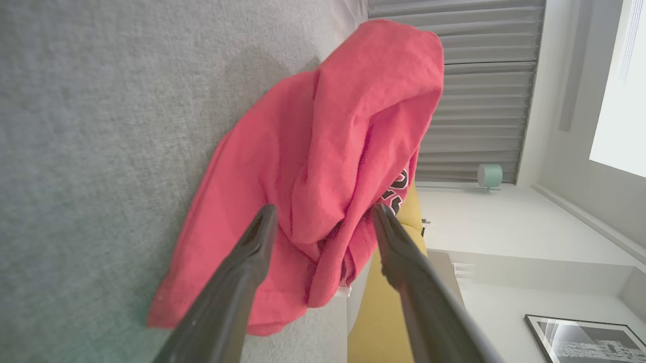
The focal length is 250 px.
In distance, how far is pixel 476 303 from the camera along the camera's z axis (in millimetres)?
1729

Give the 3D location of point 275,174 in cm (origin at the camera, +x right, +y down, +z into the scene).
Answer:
(-2.7, -1.0, 14.0)

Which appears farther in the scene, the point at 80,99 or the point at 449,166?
the point at 449,166

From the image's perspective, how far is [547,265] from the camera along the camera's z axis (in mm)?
1730

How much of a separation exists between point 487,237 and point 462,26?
252.7 centimetres

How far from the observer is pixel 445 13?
113.06 inches

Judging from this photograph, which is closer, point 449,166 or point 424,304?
point 424,304

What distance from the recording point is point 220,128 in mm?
129

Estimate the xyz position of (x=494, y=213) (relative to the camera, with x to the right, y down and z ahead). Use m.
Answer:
(1.740, 0.211, 2.466)

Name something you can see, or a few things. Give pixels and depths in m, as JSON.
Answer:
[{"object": "crumpled red jersey", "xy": [353, 101], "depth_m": 0.117}]

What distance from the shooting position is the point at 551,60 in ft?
8.859

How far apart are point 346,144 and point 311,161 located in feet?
0.062

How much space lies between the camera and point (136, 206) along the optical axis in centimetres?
9.0

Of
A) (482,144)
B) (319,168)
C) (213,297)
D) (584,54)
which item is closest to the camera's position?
(213,297)

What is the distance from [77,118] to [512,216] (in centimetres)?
305.1

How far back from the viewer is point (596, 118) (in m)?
2.256

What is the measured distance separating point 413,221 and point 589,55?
8.650 ft

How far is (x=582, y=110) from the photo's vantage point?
7.987ft
